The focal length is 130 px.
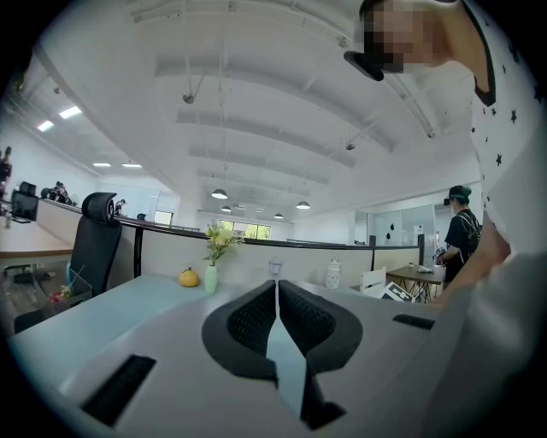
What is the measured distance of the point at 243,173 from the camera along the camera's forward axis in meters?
4.869

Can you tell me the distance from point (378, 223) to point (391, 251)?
14.680ft

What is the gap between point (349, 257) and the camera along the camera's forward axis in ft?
3.041

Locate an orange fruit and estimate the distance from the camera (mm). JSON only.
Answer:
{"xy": [188, 278], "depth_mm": 505}

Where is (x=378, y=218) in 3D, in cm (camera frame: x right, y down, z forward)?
(426.5, 4.8, 453.0)

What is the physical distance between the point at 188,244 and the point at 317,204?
226.92 inches

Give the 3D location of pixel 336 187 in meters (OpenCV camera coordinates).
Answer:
(2.447, -1.187, 4.824)

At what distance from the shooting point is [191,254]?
59.8 cm

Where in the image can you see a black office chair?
(94, 240)

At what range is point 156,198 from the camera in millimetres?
3687

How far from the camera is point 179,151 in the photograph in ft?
10.029

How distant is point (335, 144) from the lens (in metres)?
3.184

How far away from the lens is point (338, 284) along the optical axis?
2.306 ft

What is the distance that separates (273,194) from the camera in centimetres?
615.7

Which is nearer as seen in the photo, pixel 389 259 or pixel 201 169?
pixel 389 259

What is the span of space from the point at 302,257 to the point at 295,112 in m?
3.064

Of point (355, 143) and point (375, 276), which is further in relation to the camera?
point (355, 143)

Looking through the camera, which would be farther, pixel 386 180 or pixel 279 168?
pixel 279 168

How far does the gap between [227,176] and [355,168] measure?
4.877m
